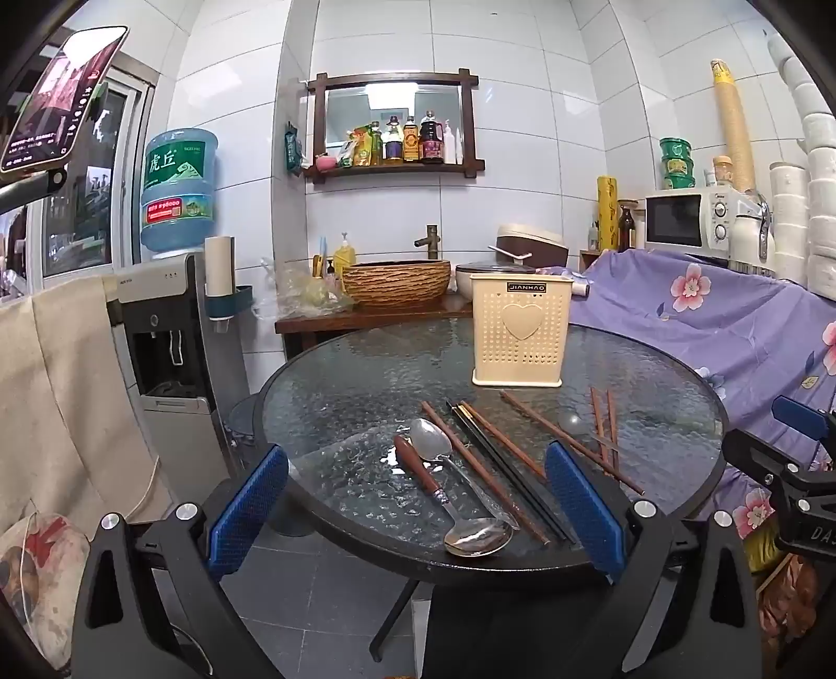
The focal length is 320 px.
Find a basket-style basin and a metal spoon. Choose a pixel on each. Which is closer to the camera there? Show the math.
Basket-style basin: pixel (375, 283), depth ~ 98.5 cm
Metal spoon: pixel (431, 442), depth ~ 30.7 cm
Comparison: 30.7 < 98.5
Closer to the camera: metal spoon
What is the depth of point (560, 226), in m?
1.36
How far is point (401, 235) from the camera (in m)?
1.34
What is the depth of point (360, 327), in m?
0.97
